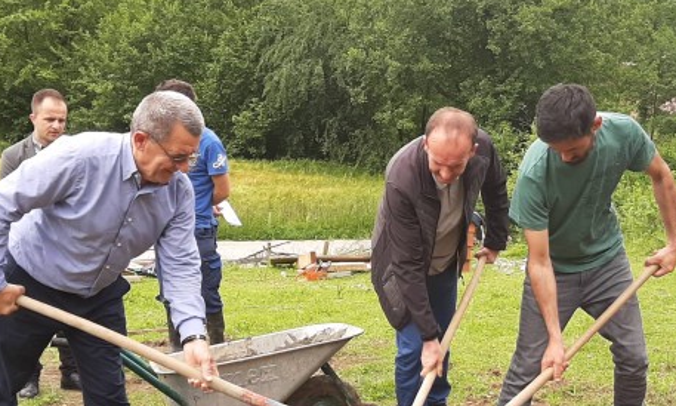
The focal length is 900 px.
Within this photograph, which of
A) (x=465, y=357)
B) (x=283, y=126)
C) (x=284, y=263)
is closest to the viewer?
(x=465, y=357)

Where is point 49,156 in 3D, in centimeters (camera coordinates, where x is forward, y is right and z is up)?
(355, -112, 18)

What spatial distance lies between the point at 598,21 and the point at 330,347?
26.7 metres

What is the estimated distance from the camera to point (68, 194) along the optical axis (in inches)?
140

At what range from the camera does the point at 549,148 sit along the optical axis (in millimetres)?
3962

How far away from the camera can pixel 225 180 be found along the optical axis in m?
6.38

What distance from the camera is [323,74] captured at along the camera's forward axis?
3370 centimetres

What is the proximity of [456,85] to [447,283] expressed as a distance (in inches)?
1052

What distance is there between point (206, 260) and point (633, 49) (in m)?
36.3

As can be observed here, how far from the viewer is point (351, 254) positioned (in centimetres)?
1518

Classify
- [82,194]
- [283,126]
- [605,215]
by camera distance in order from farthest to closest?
1. [283,126]
2. [605,215]
3. [82,194]

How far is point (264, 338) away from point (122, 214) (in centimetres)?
145

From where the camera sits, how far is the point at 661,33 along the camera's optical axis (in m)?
43.0

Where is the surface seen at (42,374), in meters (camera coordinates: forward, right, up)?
(6.83, -2.25, -1.30)

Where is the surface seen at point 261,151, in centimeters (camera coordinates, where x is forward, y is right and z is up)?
(3710, -315, 208)

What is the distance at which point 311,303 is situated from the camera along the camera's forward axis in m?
10.5

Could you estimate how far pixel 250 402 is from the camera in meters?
3.68

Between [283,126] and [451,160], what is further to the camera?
[283,126]

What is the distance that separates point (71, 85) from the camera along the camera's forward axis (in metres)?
40.7

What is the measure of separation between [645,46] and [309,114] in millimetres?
16663

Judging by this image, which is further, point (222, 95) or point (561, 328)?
point (222, 95)

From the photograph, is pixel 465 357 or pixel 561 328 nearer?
pixel 561 328

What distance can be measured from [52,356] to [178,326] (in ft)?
14.3
